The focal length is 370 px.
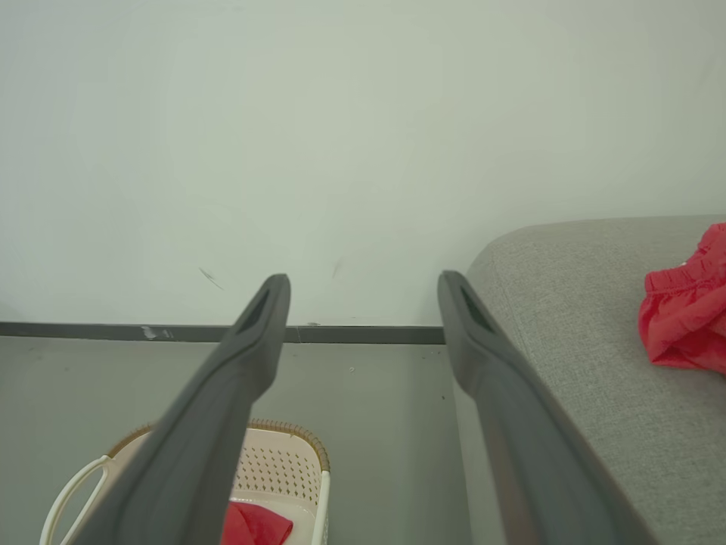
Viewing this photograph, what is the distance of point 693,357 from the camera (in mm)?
223

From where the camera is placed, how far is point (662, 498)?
0.582 feet

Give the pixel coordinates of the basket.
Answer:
[282, 461]

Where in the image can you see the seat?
(578,317)

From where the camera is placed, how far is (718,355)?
0.21 metres

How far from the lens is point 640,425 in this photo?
21.4 centimetres

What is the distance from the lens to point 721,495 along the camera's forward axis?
0.17 meters

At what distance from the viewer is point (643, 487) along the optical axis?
0.19m

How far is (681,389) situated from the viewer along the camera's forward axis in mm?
224
